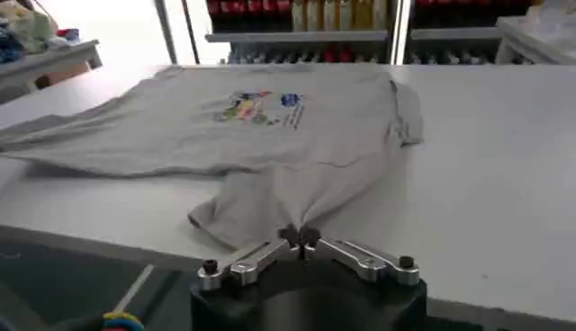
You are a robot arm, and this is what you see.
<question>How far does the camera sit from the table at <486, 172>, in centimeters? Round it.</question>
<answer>34 cm</answer>
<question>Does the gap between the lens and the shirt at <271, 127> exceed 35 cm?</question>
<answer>yes</answer>
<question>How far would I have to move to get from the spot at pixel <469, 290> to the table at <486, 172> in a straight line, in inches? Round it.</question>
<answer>7 in</answer>
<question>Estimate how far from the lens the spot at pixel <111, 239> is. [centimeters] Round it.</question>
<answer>29 cm</answer>
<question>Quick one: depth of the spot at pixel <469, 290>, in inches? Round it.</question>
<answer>9 in</answer>
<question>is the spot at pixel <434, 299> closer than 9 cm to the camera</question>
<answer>no</answer>
